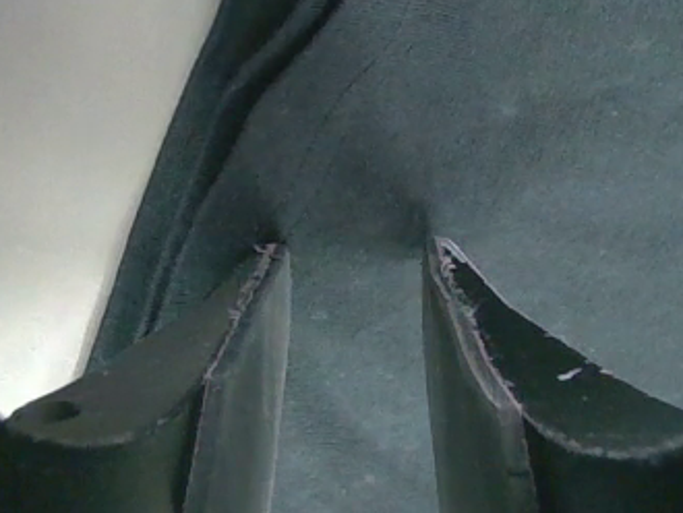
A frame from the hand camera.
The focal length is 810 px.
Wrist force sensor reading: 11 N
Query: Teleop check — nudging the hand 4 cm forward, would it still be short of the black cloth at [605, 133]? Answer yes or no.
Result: no
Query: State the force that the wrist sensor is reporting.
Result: The wrist sensor is reporting a force of 11 N.
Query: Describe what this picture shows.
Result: Two dark gripper fingers with worn edges are held over a dark blue-grey cloth, with a pale surface visible on the left.
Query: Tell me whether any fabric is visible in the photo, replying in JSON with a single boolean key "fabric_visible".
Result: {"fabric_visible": true}
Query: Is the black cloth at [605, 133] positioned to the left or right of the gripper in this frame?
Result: Easy: right.
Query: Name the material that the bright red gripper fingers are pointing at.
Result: Fabric, but the fingers are dark, not red.
